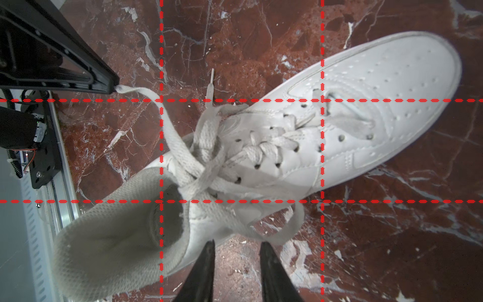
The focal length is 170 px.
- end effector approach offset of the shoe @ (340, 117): 3 centimeters
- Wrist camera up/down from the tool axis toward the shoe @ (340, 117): up
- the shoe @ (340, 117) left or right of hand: right
